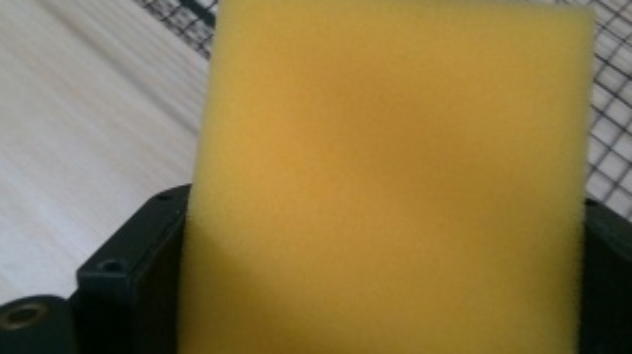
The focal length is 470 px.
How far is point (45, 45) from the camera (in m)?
0.249
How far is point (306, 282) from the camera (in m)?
0.071
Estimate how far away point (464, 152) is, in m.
0.070
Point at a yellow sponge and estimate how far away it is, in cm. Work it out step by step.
Location: (381, 267)
Edge pixels: (190, 203), (578, 226)
Size in the image = √((578 − 190)² + (226 − 203)²) = 389 px
Physical size ≈ 6.1 cm
Depth = focal length × physical size / size in the image = 470 × 6.1 / 389 = 7.4 cm
